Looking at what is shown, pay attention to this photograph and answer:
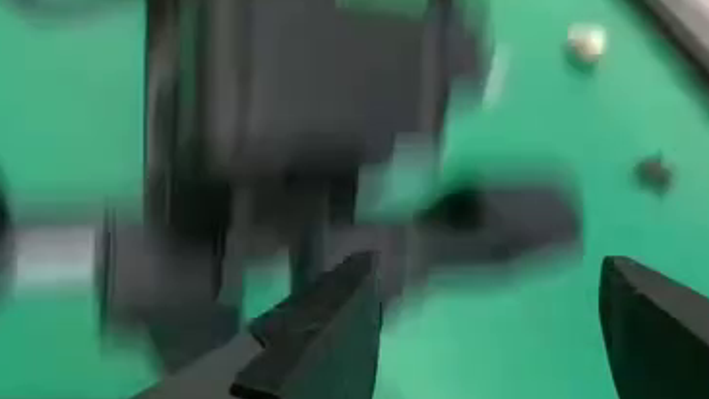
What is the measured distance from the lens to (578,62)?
0.472 m

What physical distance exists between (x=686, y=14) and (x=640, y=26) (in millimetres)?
39

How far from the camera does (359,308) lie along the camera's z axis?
0.290 ft

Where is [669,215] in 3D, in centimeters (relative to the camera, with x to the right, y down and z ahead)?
(20.4, 1.1, 38.6)

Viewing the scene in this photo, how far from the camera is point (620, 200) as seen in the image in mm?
392

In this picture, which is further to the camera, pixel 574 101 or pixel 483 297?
pixel 574 101

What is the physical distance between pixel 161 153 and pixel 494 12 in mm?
403

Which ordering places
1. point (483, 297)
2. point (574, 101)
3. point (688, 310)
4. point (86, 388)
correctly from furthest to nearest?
point (574, 101)
point (483, 297)
point (86, 388)
point (688, 310)

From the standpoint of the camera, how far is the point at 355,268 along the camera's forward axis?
0.099 m

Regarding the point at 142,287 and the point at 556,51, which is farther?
the point at 556,51

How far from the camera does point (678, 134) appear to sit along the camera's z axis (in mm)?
434

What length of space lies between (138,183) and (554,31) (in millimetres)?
333

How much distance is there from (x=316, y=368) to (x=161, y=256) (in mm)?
102

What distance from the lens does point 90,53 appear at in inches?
17.10

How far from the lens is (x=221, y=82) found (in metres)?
0.128

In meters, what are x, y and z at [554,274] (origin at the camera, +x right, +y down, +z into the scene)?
(0.117, 0.043, 0.356)

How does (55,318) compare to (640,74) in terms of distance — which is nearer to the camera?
(55,318)

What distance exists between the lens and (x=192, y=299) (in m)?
0.162

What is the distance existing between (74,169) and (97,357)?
0.117 metres

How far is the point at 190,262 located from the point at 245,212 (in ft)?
0.074

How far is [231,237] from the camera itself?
0.157 metres

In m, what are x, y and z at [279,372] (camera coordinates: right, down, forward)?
(-0.007, 0.018, 0.067)

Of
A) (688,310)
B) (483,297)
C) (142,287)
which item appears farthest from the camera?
(483,297)
